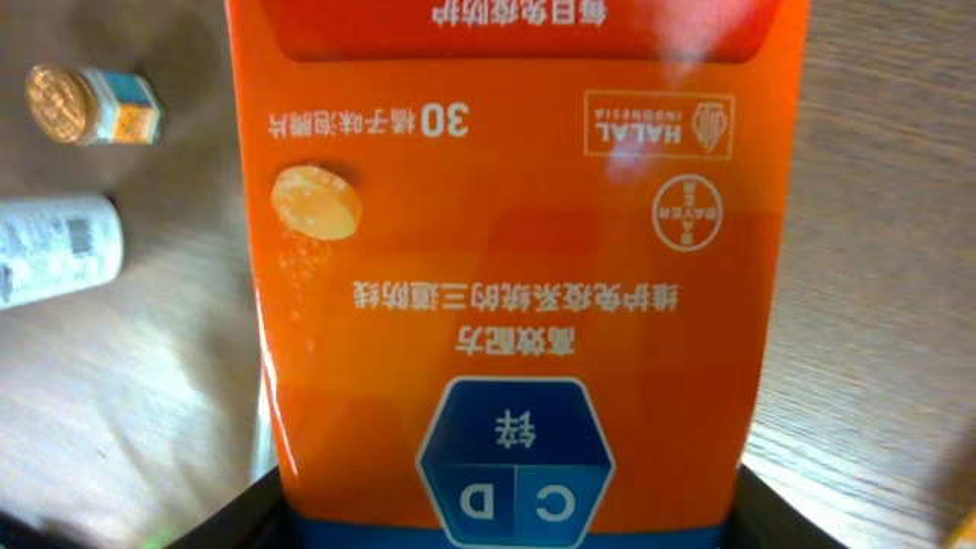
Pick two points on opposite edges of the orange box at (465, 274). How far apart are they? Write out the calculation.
True span: about 6.3 cm
Opposite edges: (253, 274), (773, 274)
Apparent span = 773 - 253 = 520 px
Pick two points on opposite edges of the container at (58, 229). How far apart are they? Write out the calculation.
True span: about 6.3 cm
Opposite edges: (59, 197), (62, 293)
Apparent span = sqrt((62 - 59)^2 + (293 - 197)^2) = 96 px
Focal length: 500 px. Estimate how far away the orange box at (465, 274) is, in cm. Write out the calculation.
Depth = focal length * true span / apparent span = 500 * 6.3 / 520 = 6.1 cm
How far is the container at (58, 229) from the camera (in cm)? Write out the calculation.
Depth = focal length * true span / apparent span = 500 * 6.3 / 96 = 32.8 cm
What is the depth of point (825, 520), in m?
0.258
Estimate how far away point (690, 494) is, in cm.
6.1
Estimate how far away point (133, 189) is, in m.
0.341
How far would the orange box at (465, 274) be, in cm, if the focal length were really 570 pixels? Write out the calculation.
Depth = focal length * true span / apparent span = 570 * 6.3 / 520 = 6.9 cm
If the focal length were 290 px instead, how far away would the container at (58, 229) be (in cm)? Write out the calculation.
Depth = focal length * true span / apparent span = 290 * 6.3 / 96 = 19.0 cm
